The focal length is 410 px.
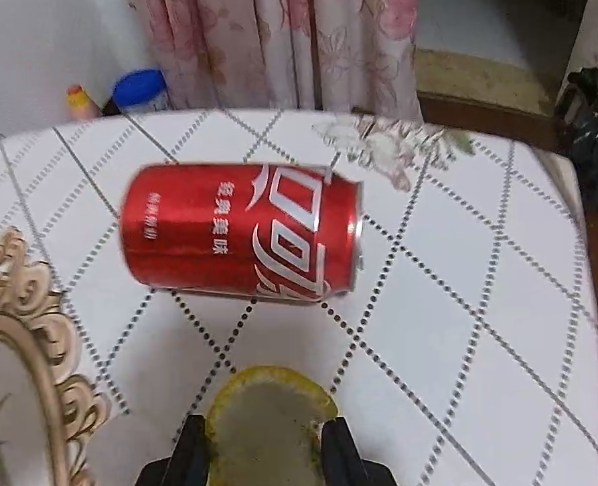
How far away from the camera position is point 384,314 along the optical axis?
0.664ft

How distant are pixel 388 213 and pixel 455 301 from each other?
6.6cm

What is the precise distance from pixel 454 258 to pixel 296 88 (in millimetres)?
780

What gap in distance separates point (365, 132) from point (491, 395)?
0.190 m

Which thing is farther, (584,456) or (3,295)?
(3,295)

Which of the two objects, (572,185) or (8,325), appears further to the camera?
(572,185)

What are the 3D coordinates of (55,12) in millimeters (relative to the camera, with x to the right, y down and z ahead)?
(-531, -572, 733)

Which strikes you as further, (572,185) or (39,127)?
(39,127)

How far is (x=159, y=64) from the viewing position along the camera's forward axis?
2.700ft

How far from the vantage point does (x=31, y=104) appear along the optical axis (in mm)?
723

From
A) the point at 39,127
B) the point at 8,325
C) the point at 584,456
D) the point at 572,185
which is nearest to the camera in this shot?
the point at 584,456

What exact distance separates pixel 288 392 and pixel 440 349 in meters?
0.100

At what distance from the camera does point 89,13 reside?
852 mm

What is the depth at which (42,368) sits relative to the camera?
0.197 m

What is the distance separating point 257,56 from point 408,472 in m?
0.810

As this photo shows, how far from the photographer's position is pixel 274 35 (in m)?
0.778

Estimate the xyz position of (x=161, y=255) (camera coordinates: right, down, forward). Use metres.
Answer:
(-0.061, 0.004, 0.179)

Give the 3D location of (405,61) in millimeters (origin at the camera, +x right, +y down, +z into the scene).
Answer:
(230, -396, 813)

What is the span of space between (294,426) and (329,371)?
74mm

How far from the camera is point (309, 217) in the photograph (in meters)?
0.168

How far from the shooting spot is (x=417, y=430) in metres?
0.167

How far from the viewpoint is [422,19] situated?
4.501 ft

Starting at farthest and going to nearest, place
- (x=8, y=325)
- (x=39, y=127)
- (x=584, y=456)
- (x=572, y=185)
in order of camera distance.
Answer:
(x=39, y=127) > (x=572, y=185) > (x=8, y=325) > (x=584, y=456)
